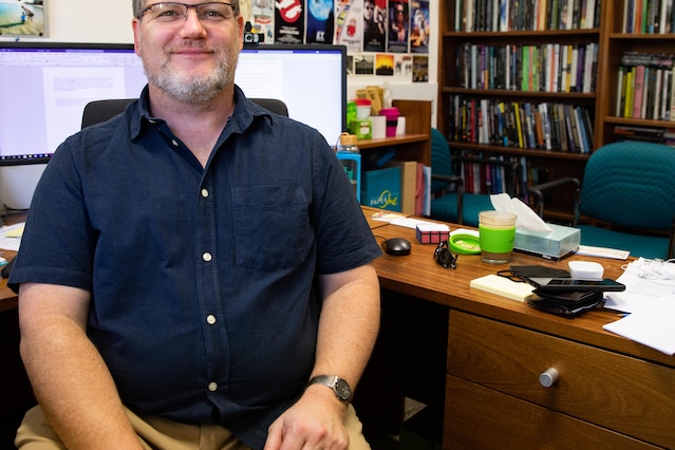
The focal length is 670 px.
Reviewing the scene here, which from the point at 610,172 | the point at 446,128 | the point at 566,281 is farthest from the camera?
the point at 446,128

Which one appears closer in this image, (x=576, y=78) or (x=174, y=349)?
(x=174, y=349)

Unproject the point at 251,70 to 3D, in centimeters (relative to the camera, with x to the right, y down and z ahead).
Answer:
(-29, -52, 221)

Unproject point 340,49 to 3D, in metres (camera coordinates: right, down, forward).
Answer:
(0.01, -0.63, 2.36)

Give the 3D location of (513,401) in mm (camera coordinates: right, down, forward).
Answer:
(356, 356, 1371)

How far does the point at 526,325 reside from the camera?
1311 mm

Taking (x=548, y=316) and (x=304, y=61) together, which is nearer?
(x=548, y=316)

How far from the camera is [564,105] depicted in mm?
3808

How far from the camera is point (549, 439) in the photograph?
133 cm

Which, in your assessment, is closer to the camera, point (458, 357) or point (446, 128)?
point (458, 357)

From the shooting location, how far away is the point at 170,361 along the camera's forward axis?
1169 mm

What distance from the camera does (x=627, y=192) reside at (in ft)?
9.53

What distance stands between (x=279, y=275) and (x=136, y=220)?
11.0 inches

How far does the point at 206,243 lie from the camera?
1.21m

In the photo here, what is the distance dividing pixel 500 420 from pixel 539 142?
9.13ft

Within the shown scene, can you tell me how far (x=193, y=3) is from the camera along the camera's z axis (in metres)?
1.28

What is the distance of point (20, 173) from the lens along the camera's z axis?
2088mm

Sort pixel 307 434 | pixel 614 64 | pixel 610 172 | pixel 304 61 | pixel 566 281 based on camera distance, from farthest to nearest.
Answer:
pixel 614 64, pixel 610 172, pixel 304 61, pixel 566 281, pixel 307 434

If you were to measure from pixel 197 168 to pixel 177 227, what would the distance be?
0.40 ft

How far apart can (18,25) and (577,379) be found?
6.14 feet

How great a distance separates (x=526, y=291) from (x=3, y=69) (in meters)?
1.45

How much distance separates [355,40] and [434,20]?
0.82m

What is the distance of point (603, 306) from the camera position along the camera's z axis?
4.34 ft
